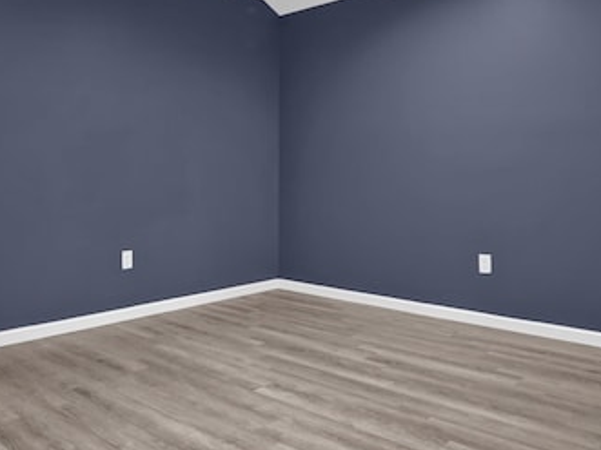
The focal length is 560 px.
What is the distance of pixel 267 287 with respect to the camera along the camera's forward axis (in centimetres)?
483

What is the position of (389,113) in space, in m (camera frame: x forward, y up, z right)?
(4.15, 0.83, 0.65)

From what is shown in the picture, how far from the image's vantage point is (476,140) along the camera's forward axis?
3752 millimetres

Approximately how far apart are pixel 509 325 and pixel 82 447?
2.66m

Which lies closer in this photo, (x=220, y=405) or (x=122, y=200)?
(x=220, y=405)

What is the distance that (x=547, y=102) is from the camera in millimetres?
3454

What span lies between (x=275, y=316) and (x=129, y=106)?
5.73 feet

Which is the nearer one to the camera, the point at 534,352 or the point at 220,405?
the point at 220,405

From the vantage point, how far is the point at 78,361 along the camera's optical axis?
287cm

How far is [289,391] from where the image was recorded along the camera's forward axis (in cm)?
256

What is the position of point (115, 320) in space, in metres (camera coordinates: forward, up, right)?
(3.66, -0.62, -1.22)

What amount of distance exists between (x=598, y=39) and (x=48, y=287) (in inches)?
138

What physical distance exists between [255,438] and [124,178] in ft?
7.18

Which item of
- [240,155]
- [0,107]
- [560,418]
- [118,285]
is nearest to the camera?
[560,418]

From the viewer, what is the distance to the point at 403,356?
3094mm

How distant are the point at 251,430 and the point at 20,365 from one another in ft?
4.55

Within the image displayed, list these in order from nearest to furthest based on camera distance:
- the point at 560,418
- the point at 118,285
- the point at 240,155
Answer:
1. the point at 560,418
2. the point at 118,285
3. the point at 240,155

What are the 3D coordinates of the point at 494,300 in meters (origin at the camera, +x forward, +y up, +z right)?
(3.72, -0.47, 1.23)

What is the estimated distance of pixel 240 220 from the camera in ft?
15.0

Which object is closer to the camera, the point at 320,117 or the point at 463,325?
the point at 463,325

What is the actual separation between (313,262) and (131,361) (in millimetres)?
2080

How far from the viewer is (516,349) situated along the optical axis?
10.7ft

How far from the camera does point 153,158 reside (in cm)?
387
